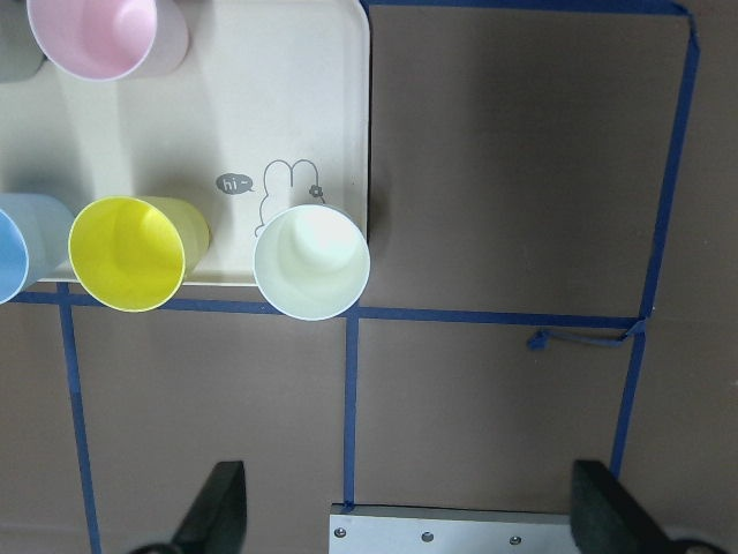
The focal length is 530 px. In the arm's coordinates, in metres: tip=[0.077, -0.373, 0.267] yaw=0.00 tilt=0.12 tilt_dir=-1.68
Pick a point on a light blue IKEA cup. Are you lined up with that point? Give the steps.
Light blue IKEA cup: at (35, 219)
Spot straight below the gripper: (393, 269)
Error right in the image: about -0.249 m
Error up in the image: about 0.053 m
Image right, in the arm's axes = (cos(yaw), sin(yaw)) = (cos(0.00), sin(0.00)) = (1.000, 0.000)
Image up, in the arm's axes = (-sin(yaw), cos(yaw)) = (0.000, 1.000)
Move = error right * image right + error up * image up = -0.249 * (1.000, 0.000) + 0.053 * (0.000, 1.000) = (-0.249, 0.053) m
New position = tip + move = (0.077, -0.373) + (-0.249, 0.053) = (-0.172, -0.320) m
Length of the move = sqrt((-0.249)^2 + 0.053^2) = 0.255 m
Lined up (within 0.02 m)? 0.255 >= 0.02, so no
